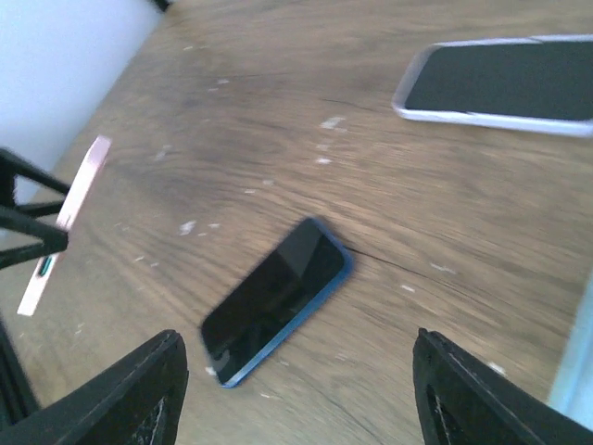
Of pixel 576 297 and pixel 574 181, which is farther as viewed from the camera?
pixel 574 181

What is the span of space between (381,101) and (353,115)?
29 mm

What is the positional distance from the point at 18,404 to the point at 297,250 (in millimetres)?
406

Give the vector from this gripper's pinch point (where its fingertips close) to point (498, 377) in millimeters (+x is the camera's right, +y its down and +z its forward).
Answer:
(37, -5, -28)

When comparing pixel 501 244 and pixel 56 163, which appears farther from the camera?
pixel 56 163

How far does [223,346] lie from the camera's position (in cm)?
30.2

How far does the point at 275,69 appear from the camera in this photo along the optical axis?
465mm

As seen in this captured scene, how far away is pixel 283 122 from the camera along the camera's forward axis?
15.99 inches

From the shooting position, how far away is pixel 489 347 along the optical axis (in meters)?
0.211

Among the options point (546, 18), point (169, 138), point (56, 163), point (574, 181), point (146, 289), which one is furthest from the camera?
point (56, 163)

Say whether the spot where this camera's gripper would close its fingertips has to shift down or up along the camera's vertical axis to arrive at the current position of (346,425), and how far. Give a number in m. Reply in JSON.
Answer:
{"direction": "down", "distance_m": 0.097}

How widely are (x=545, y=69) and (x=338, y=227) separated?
0.190 m

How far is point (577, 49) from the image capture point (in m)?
0.251

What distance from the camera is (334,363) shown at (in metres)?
0.255

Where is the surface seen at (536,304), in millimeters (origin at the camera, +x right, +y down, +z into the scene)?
(140, 48, 208)

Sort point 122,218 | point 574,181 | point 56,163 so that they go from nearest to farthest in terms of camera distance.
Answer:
point 574,181
point 122,218
point 56,163

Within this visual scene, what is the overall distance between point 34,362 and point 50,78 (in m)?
0.577

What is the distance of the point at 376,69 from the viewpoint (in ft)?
1.205

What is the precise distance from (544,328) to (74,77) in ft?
2.975

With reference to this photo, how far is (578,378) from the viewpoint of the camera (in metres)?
0.180

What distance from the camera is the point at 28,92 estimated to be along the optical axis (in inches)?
28.07

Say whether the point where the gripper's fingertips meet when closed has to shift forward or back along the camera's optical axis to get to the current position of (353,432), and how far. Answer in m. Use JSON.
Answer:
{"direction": "forward", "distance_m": 0.133}

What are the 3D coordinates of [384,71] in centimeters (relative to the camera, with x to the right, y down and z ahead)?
(8.9, -15.1, 36.0)

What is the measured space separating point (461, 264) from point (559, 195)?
74 millimetres

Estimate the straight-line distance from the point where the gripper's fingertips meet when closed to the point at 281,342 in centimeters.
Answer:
19.3

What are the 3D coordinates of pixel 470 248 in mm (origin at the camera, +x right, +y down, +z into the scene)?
(118, 18, 242)

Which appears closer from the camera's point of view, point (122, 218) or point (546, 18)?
point (546, 18)
